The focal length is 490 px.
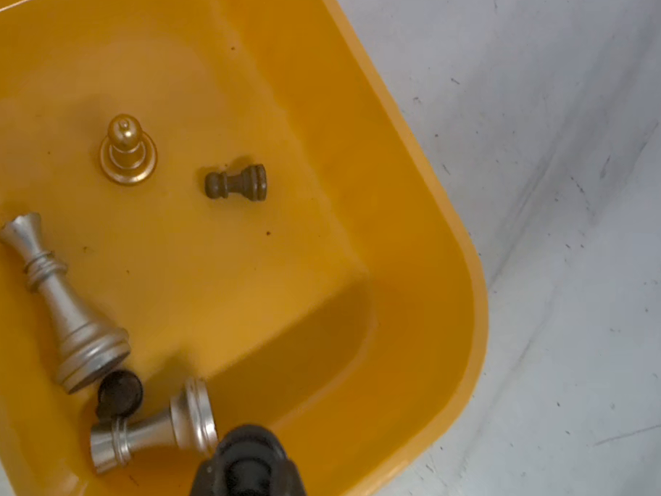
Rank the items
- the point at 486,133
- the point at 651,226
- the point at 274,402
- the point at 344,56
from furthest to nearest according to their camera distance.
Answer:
the point at 651,226 → the point at 486,133 → the point at 274,402 → the point at 344,56

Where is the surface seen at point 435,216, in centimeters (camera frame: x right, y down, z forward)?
(3.6, -1.2, 18.9)

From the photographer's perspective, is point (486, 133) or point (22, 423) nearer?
point (22, 423)

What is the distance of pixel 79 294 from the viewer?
7.31 inches

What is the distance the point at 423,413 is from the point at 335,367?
5.4 centimetres

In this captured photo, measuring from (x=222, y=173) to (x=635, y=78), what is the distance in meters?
0.265

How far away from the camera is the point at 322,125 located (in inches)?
8.54

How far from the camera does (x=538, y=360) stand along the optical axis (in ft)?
0.888

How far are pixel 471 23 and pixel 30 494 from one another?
293 mm

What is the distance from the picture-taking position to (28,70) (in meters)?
0.188

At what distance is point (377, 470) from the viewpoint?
0.538 ft

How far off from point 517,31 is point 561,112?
50mm

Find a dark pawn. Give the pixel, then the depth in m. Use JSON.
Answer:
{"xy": [235, 183], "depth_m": 0.212}

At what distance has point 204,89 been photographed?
219mm

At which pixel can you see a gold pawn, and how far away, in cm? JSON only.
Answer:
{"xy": [127, 152], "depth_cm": 18.6}

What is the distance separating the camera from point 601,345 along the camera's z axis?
0.287 metres

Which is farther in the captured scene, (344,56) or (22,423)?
(344,56)

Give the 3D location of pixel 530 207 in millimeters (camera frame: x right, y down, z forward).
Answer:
(101, -22, 284)

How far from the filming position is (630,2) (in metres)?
0.340
